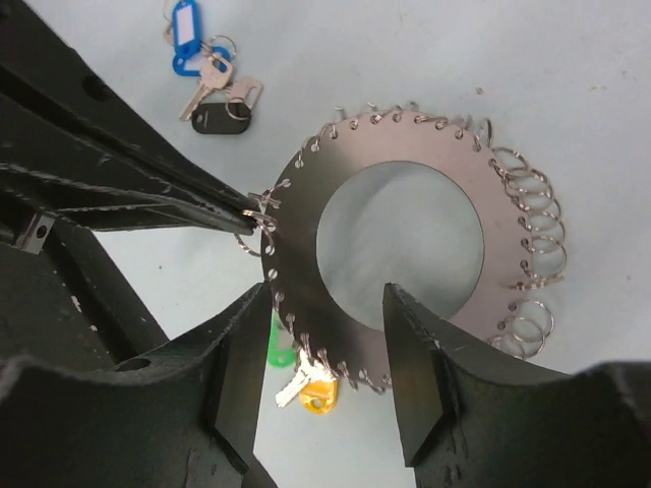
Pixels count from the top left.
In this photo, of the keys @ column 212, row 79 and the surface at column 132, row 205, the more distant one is the keys @ column 212, row 79.
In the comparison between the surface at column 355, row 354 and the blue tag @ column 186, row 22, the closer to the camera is the surface at column 355, row 354.
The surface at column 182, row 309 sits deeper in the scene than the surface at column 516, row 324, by 2.4in.
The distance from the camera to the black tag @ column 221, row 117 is 10.6in.
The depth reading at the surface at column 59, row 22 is 13.3in.
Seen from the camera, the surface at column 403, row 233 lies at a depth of 9.0in.
